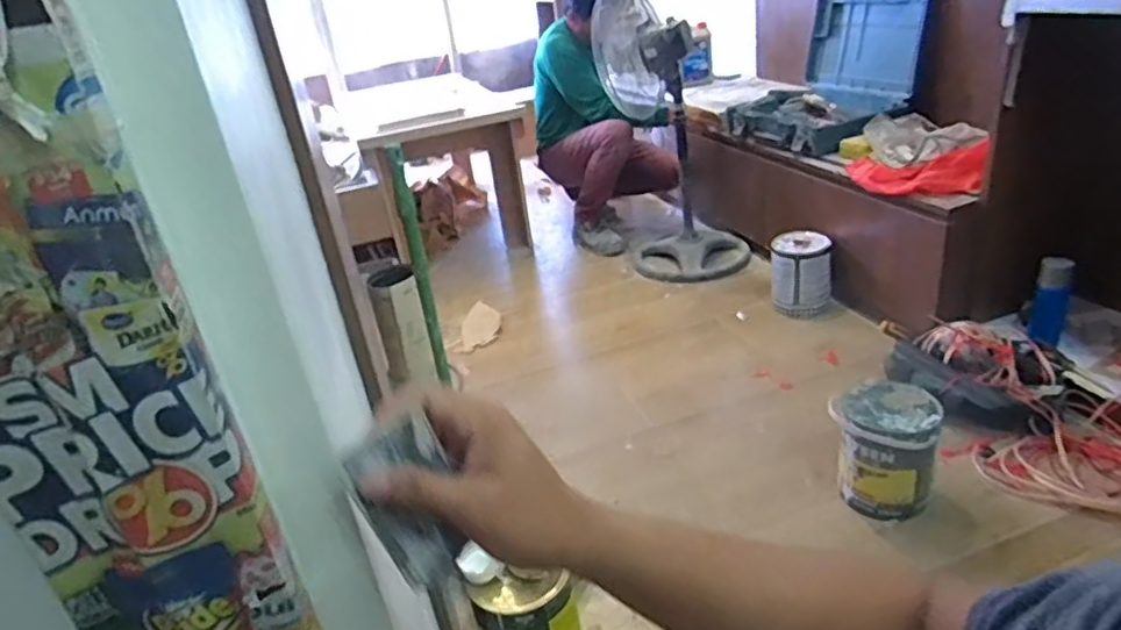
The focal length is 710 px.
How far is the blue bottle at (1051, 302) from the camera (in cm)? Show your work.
Edge pixels: (1062, 257), (1040, 344)
Actual span ~ 20.5 cm
Span in pixels = sqrt((1062 - 1040)**2 + (344 - 257)**2) = 90 px
Depth = focal length * actual span / span in pixels = 710 * 20.5 / 90 = 161.7 cm
